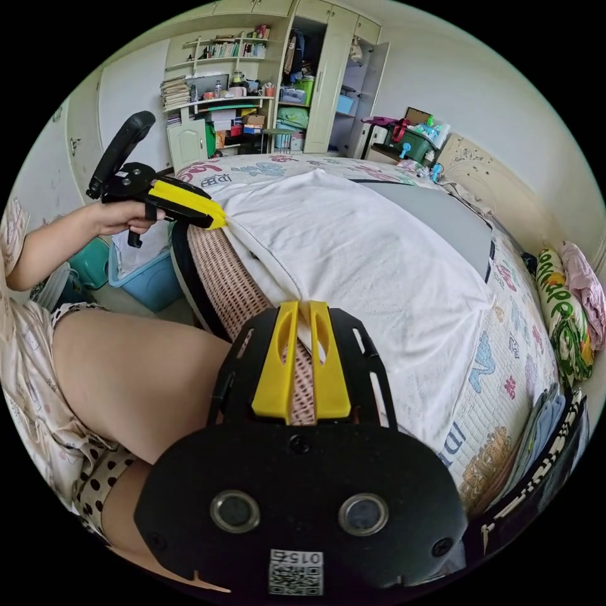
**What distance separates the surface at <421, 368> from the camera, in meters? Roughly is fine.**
0.36

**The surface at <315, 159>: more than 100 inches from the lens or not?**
no

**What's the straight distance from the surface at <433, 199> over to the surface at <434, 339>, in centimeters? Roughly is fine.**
182

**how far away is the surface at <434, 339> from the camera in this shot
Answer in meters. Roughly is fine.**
0.39

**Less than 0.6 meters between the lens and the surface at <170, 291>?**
no

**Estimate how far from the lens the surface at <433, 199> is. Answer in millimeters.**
1316

